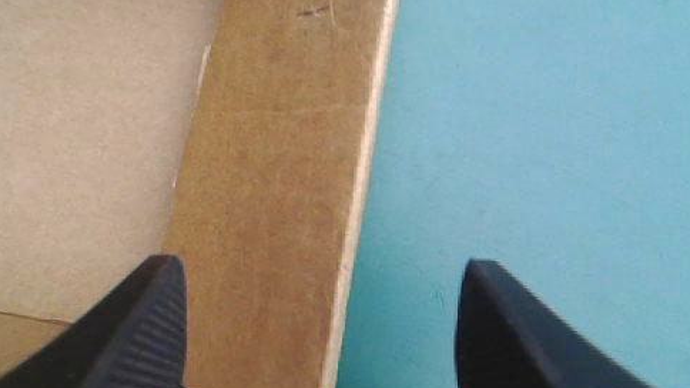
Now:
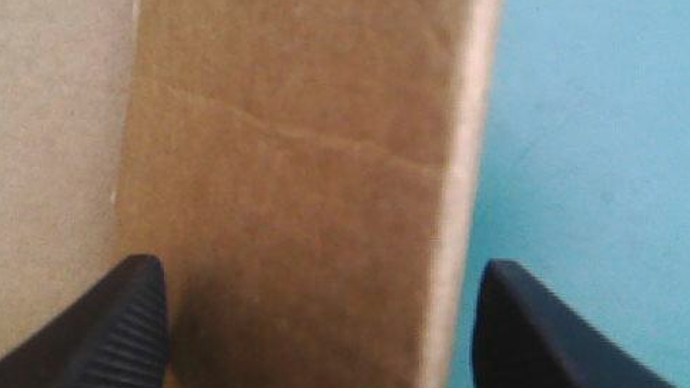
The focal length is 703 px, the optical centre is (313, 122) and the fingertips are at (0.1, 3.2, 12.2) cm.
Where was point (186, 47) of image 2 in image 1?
[236, 90]
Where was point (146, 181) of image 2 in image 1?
[202, 166]
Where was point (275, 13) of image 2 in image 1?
[293, 63]
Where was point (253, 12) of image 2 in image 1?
[280, 65]
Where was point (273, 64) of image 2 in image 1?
[290, 86]
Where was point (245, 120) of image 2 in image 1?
[273, 114]
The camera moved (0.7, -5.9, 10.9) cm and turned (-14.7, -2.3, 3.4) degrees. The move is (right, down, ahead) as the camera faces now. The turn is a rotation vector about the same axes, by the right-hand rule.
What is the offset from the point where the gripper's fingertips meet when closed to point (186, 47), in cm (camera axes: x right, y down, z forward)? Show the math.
Same point in image 1: (236, 90)
Lens distortion: small
With the camera's turn undone = (236, 90) rotated by (14.7, 2.3, -3.4) degrees = (254, -92)
Shift in y = -92 − 47 = -139 px
Pixels from centre = -92 − 122 = -214 px
Depth = (focal length × move down − pixels from centre × move ahead) / shift = (703 × (-5.9) − (-214) × 10.9) / (-139) = (-4147.7 − (-2332.6)) / (-139) = -1815.1 / (-139) = 13.1 cm
Right of the camera = (x − centre x) × depth / focal length = (186 − 313) × 13.1 / 703 = -2.4 cm
Down from the camera = (y − centre y) × depth / focal length = (47 − 122) × 13.1 / 703 = -1.4 cm
From the fingertips = (right, down, depth) − fingertips = (-2.4, -1.4, 13.1) − (0.1, 3.2, 12.2) = (-2.5, -4.6, 0.9) cm
Would the fingertips close on that exact spot? no
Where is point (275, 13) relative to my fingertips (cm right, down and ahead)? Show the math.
Same point in image 1: (293, 63)
Lens distortion: small
With the camera's turn undone = (293, 63) rotated by (14.7, 2.3, -3.4) degrees = (312, -126)
Shift in y = -126 − 13 = -139 px
Pixels from centre = -126 − 122 = -248 px
Depth = (focal length × move down − pixels from centre × move ahead) / shift = (703 × (-5.9) − (-248) × 10.9) / (-139) = (-4147.7 − (-2703.2)) / (-139) = -1444.5 / (-139) = 10.4 cm
Right of the camera = (x − centre x) × depth / focal length = (275 − 313) × 10.4 / 703 = -0.6 cm
Down from the camera = (y − centre y) × depth / focal length = (13 − 122) × 10.4 / 703 = -1.6 cm
From the fingertips = (right, down, depth) − fingertips = (-0.6, -1.6, 10.4) − (0.1, 3.2, 12.2) = (-0.7, -4.8, -1.8) cm
Would the fingertips close on that exact spot? no
